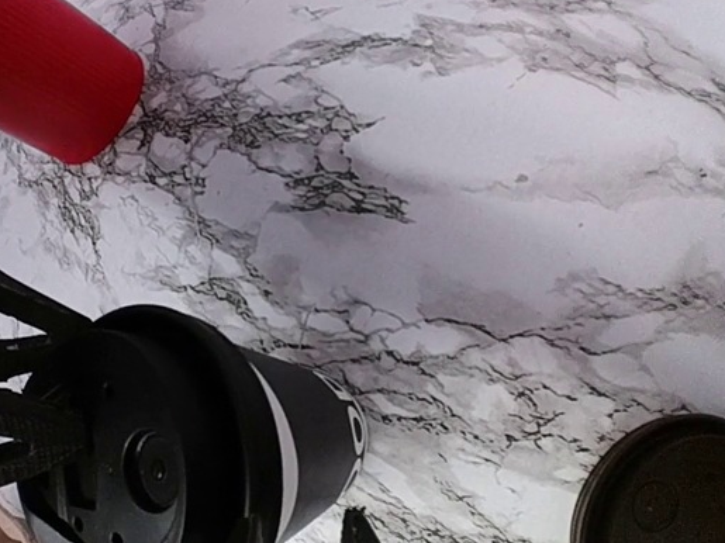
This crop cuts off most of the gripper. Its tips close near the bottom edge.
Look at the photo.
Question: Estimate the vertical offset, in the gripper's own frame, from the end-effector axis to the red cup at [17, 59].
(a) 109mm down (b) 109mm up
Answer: b

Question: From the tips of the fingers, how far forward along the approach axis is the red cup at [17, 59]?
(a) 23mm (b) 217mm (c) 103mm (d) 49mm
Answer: b

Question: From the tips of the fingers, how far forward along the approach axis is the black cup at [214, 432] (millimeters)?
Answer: 18mm.

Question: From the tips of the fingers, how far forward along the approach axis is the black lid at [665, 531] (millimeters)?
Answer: 9mm.

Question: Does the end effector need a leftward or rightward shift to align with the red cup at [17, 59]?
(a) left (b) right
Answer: a

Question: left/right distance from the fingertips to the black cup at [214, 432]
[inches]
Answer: 0.7in left.

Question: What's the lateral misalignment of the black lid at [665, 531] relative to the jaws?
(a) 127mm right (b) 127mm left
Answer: a

